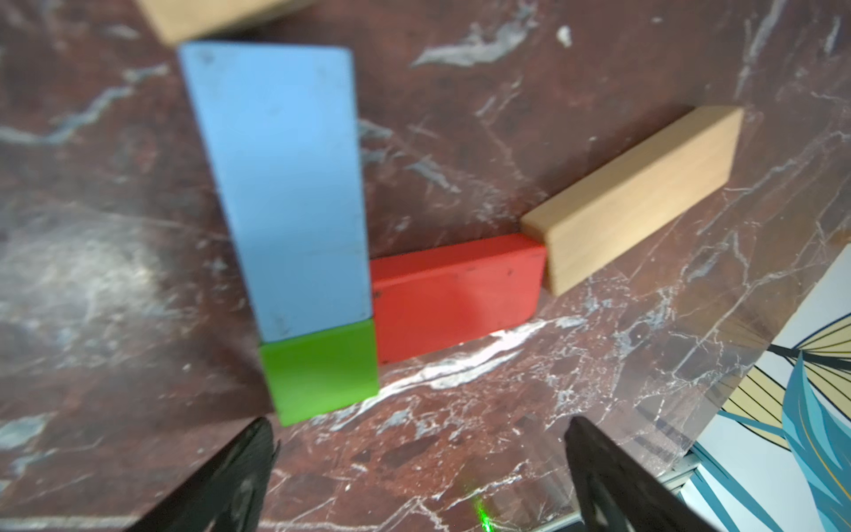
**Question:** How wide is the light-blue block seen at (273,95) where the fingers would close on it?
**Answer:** Roughly 2.9cm

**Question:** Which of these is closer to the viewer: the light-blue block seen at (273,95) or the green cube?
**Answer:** The light-blue block

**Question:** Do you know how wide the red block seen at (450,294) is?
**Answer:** Roughly 3.2cm

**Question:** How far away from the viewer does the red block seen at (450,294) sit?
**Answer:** Roughly 9.3cm

